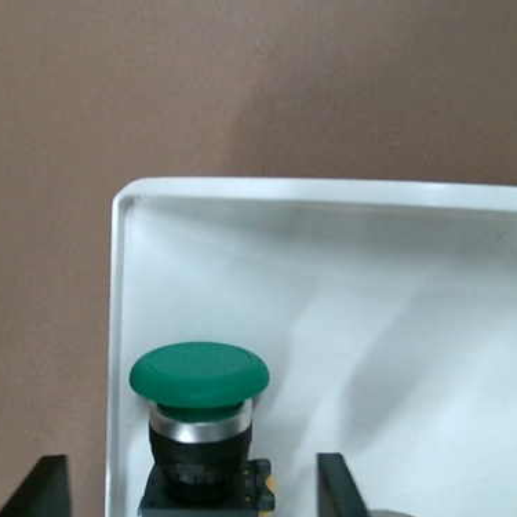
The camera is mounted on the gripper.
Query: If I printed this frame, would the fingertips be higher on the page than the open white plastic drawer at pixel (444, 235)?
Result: No.
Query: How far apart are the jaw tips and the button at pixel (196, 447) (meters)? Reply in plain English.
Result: From the end effector fingertips to the button at pixel (196, 447) it is 0.035 m.
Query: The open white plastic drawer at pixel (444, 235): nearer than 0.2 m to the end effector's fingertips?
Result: yes
